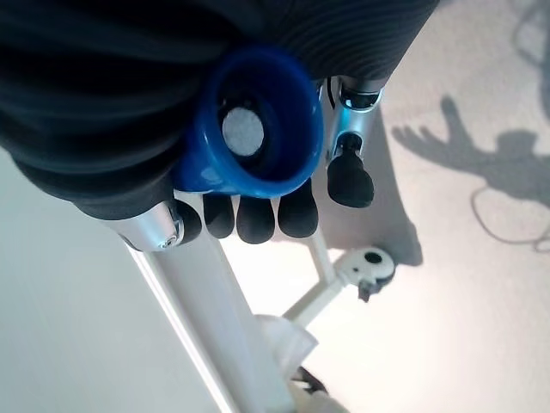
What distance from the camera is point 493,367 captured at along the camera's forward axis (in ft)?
1.93

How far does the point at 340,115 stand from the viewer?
0.13m

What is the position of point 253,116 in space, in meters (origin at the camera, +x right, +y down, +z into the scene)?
(-0.002, -0.029, 0.077)

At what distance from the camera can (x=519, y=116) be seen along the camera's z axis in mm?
400

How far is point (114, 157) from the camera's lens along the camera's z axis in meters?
0.05

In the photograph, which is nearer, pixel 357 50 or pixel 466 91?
pixel 357 50

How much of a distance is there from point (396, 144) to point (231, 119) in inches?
21.93

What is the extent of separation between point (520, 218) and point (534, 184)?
6.1 centimetres

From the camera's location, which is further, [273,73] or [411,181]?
[411,181]

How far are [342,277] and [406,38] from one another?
589 millimetres

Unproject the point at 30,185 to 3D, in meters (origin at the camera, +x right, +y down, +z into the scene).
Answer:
(-0.133, -0.020, 0.156)

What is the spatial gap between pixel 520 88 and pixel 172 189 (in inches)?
21.00

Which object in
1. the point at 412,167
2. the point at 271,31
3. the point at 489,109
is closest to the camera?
the point at 271,31

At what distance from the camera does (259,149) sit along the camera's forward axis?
8.2cm

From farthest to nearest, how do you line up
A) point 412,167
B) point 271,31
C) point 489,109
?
point 412,167 → point 489,109 → point 271,31

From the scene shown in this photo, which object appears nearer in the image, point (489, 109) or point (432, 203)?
point (489, 109)

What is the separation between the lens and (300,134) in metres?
0.08

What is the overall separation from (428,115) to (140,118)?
22.44 inches

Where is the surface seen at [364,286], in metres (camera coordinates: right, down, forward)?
(0.229, 0.148, 0.606)

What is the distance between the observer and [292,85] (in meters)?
0.07

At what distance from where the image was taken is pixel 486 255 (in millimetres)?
508

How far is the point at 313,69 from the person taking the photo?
0.275ft

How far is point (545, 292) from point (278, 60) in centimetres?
64.9
